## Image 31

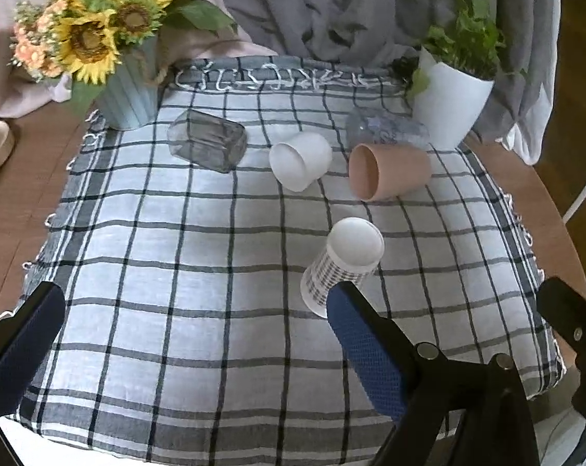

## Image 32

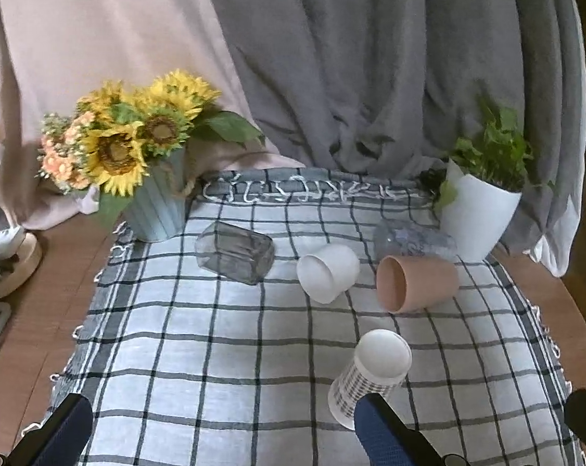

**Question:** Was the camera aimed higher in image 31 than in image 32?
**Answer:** no

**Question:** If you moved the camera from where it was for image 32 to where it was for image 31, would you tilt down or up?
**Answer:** down

